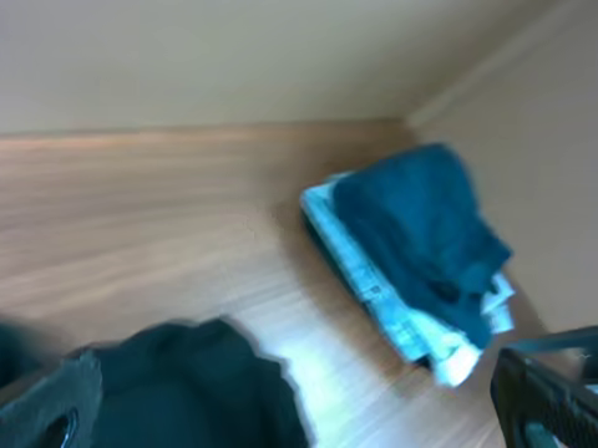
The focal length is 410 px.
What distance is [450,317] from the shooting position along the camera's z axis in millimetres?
449

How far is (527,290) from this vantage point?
2.443 feet

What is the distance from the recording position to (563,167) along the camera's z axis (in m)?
0.678

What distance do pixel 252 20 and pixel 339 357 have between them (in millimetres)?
369

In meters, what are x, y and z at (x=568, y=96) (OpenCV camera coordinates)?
(0.443, -0.210, 0.658)

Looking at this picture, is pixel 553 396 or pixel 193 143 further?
pixel 193 143

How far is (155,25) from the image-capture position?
0.352 meters

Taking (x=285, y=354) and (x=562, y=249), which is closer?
(x=285, y=354)

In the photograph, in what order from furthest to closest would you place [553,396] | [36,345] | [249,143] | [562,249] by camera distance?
[562,249] → [249,143] → [36,345] → [553,396]

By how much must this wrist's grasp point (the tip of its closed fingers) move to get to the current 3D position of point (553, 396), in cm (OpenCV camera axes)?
(4.8, -0.2, -2.2)

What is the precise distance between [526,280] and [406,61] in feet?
1.483

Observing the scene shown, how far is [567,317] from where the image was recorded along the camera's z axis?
0.705 metres

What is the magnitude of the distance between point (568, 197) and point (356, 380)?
50.6 cm

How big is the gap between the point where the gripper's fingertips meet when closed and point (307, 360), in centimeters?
35.2

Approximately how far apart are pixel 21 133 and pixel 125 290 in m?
0.184

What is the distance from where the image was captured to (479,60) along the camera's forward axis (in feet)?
2.381

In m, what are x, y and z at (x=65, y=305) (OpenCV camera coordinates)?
(-0.192, 0.067, 0.331)

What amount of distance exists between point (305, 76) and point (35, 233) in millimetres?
372

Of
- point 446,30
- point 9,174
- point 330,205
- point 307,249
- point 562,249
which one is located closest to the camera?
point 9,174

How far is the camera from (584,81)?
2.104 ft

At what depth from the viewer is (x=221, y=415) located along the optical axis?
0.345 m

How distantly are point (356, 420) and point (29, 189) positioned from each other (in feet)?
1.283

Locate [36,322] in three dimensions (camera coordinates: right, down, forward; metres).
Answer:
(-0.205, 0.078, 0.314)

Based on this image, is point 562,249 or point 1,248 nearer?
point 1,248

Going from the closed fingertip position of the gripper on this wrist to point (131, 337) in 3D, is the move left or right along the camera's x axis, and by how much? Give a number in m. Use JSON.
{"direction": "left", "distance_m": 0.143}

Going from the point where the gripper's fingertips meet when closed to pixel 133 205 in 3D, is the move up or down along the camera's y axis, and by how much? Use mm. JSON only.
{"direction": "up", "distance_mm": 52}

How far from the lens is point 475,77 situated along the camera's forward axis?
74.8cm
